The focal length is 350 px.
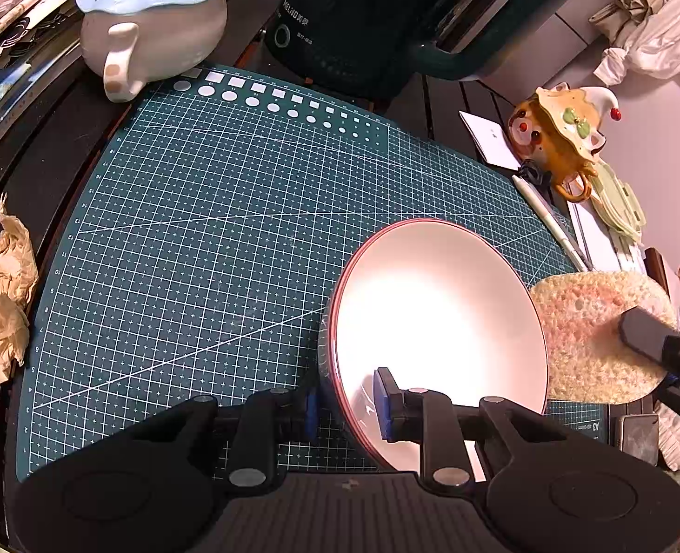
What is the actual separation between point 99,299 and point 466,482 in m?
0.170

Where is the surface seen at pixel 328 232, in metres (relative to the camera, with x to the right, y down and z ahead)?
(-0.007, -0.027, 0.207)

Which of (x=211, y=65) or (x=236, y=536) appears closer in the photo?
(x=236, y=536)

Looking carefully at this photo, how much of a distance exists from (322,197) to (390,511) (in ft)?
0.624

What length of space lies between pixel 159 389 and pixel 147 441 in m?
0.084

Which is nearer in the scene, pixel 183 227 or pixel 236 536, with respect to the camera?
pixel 236 536

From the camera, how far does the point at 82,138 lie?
0.164m

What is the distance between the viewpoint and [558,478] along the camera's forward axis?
0.166 feet

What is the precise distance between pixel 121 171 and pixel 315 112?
14.8 cm

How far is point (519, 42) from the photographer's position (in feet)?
0.578

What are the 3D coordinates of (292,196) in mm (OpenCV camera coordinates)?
(-29, -49, 207)

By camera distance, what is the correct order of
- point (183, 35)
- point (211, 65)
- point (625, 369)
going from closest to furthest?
point (625, 369), point (183, 35), point (211, 65)

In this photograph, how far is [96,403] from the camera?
0.123 metres

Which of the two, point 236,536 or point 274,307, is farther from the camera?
point 274,307

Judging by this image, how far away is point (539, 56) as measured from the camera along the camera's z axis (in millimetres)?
1229

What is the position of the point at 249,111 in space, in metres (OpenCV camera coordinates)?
(-0.065, -0.118, 0.221)

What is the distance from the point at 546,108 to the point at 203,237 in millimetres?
355

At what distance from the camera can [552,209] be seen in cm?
34.1

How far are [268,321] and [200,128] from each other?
0.135m

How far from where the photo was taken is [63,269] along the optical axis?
0.137 meters

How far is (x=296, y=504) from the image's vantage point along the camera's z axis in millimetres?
52

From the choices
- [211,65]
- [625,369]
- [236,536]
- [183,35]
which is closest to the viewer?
[236,536]

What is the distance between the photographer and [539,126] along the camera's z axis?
1.008ft
